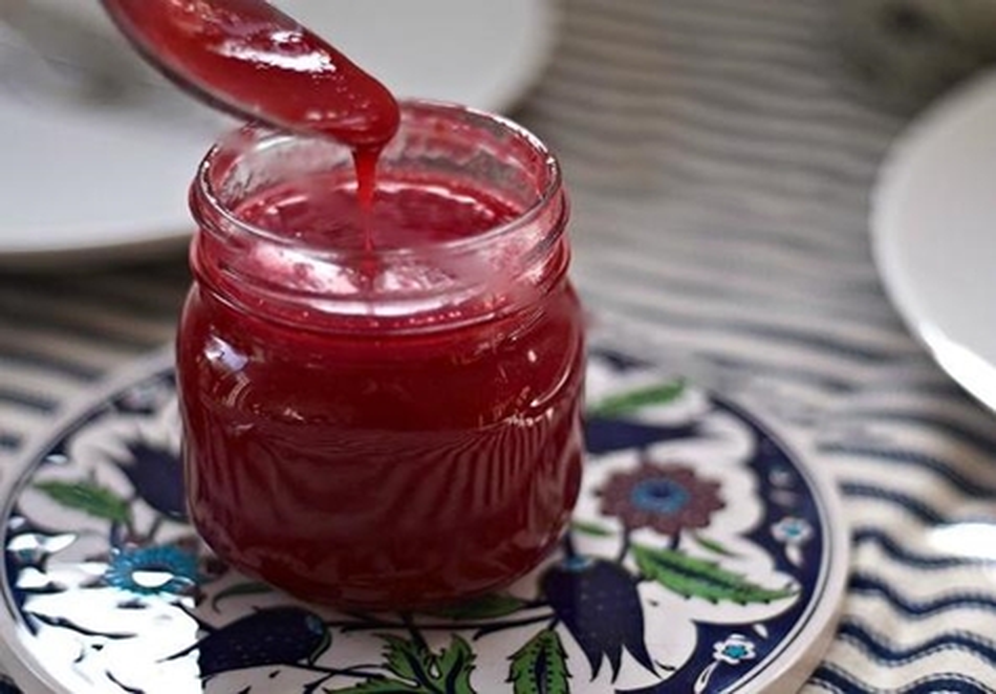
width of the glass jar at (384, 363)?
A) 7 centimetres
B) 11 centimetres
A
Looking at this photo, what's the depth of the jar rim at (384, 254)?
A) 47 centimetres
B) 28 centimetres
A
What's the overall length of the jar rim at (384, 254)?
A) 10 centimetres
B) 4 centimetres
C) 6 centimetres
C
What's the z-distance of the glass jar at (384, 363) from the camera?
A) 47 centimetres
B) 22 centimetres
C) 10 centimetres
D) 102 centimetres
A
